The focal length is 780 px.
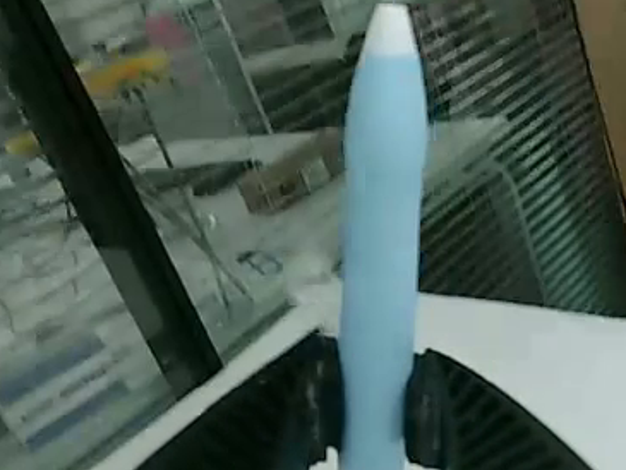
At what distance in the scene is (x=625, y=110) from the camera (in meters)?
1.176

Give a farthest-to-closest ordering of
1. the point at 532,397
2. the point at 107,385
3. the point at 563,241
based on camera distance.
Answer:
1. the point at 563,241
2. the point at 107,385
3. the point at 532,397

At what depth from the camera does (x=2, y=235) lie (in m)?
0.764

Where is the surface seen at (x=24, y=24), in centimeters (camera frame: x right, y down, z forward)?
(-26.9, -19.7, 76.3)

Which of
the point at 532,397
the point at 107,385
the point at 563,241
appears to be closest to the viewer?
the point at 532,397

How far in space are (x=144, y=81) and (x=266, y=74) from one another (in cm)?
14.2

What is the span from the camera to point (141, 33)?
819 millimetres

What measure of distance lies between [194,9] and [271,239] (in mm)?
266

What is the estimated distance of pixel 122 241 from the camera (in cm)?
82.3

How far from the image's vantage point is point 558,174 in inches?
45.99

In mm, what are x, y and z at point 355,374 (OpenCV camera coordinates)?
(7, 23, 127)

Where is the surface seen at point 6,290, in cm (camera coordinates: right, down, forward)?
(-28.9, 5.3, 76.8)

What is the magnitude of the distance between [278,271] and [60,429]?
284 mm

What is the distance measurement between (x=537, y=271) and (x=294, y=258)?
42.7cm

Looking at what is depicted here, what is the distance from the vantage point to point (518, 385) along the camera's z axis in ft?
2.031

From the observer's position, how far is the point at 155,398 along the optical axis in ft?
2.812

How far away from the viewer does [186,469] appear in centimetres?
10.0

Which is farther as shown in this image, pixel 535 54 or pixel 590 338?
pixel 535 54

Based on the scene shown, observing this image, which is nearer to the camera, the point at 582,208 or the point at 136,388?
the point at 136,388

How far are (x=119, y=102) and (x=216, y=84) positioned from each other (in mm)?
108

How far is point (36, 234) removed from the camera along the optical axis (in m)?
0.781

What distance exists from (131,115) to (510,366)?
17.79 inches

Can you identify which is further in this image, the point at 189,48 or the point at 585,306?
the point at 585,306
